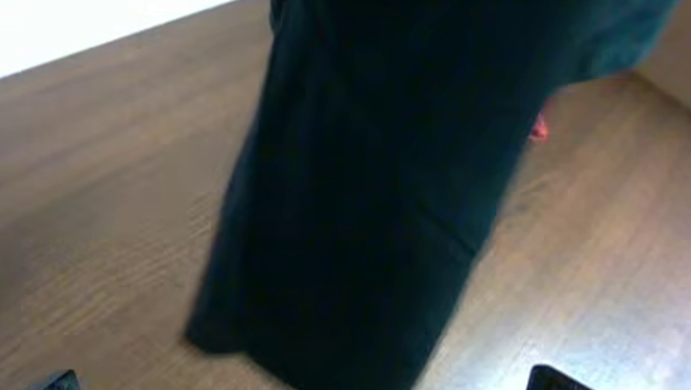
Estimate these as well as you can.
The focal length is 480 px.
Let me know how far beyond the spot at (237, 52) the spot at (690, 171) sits along the viewing direction.
[A] 205 mm [B] 124 mm
B
Q: distance between the spot at (92, 207) and the spot at (624, 374)?
[A] 471 mm [B] 681 mm [C] 986 mm [D] 1427 mm
A
Does the spot at (505, 241) sit beyond the 690 mm mark from the camera?
[A] No [B] Yes
A
Depth of the spot at (92, 207) from the viewer?
[A] 185 mm [B] 369 mm
B
Tell me the distance from the viewpoint to the spot at (664, 212).
[A] 591 mm [B] 375 mm
A
hey which is further back, the spot at (112, 301) or the spot at (624, 374)
[A] the spot at (624, 374) [B] the spot at (112, 301)
A
